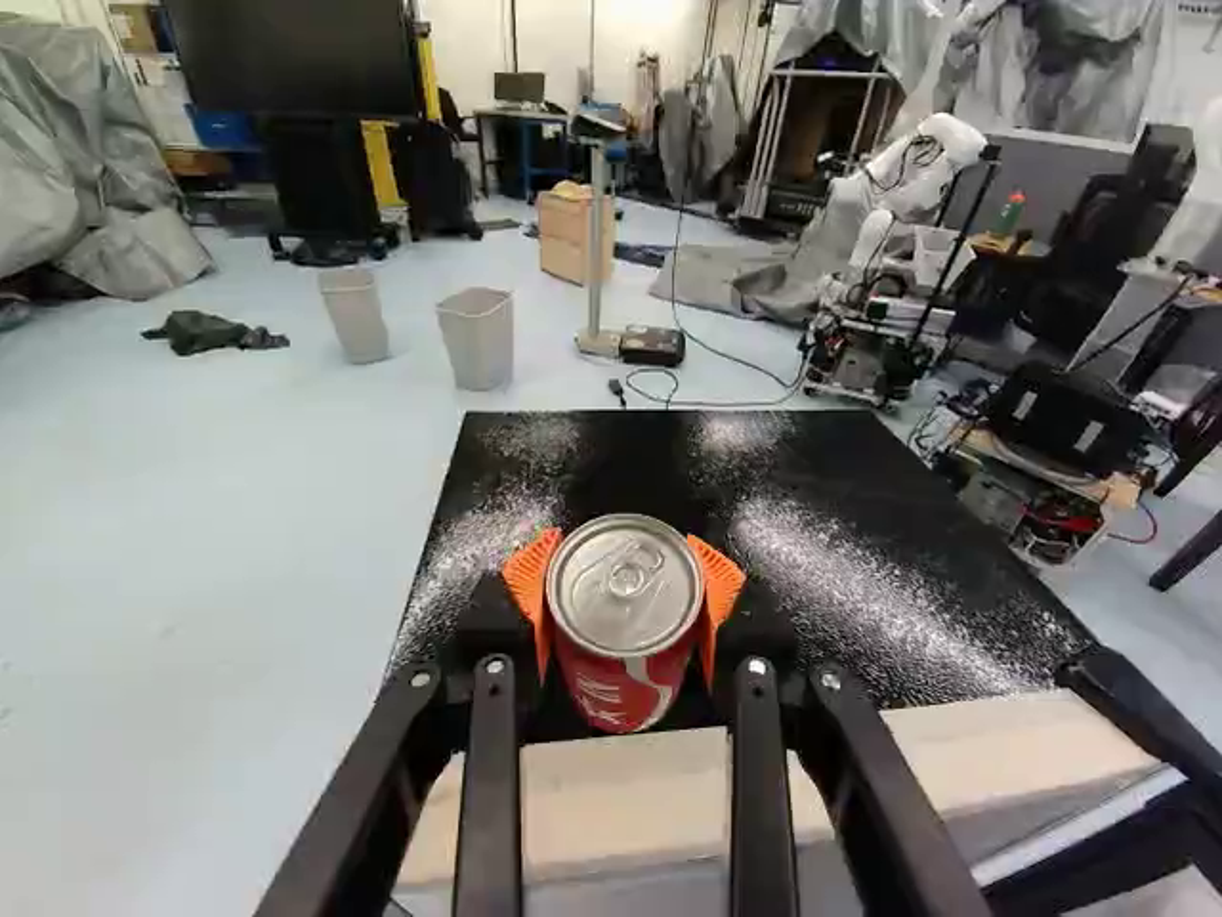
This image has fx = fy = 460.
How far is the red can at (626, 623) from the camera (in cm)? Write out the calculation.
Real size: about 4.8 cm
Endpoints: (556, 623), (694, 623)
Apparent size = 694 - 556 = 138 px
Distance from the camera = focal length * real size / apparent size = 460 * 4.8 / 138 = 16.0 cm
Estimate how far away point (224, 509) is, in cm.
143.0
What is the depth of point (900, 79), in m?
3.656
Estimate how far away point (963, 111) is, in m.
2.678
